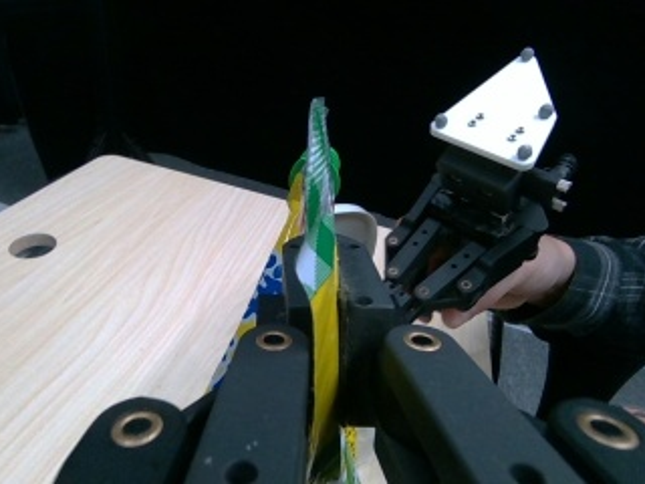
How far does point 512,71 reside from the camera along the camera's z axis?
246 mm

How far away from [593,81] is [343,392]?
4.768 feet

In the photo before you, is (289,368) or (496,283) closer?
(289,368)

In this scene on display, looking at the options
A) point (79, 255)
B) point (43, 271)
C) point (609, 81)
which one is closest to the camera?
point (43, 271)

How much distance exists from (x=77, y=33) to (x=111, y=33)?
0.351ft

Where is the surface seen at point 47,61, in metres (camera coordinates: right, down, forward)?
(-0.897, -0.589, 1.342)

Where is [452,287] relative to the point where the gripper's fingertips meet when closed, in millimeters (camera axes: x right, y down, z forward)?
(70, 17, 129)

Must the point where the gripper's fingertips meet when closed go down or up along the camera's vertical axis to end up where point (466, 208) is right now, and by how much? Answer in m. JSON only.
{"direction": "up", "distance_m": 0.026}

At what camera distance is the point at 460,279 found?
0.794 ft

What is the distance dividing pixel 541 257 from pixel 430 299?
0.118 metres

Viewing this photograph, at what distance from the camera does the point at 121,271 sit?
0.473 metres

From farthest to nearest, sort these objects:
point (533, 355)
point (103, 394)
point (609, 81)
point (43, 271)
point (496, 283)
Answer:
point (533, 355) > point (609, 81) > point (43, 271) > point (103, 394) > point (496, 283)

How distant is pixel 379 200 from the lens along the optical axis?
1.582 metres

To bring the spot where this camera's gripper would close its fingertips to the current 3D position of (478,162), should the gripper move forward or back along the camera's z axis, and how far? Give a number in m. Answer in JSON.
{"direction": "forward", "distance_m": 0.110}

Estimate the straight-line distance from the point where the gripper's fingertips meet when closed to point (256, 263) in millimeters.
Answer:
420

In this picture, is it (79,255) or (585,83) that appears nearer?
(79,255)

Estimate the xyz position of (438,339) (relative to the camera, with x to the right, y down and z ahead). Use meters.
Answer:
(0.019, 0.016, 0.075)

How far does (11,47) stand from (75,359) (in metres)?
1.398

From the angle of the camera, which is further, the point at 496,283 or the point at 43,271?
the point at 43,271

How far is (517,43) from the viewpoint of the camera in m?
1.239

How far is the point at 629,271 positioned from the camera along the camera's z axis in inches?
14.02

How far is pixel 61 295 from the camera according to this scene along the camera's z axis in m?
0.427

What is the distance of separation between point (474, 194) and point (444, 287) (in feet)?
0.169

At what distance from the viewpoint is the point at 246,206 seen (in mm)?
627

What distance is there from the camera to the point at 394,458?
0.231 ft

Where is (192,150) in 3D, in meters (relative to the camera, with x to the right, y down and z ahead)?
(-0.509, -0.357, 1.667)

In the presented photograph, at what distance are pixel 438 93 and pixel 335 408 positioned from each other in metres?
1.400
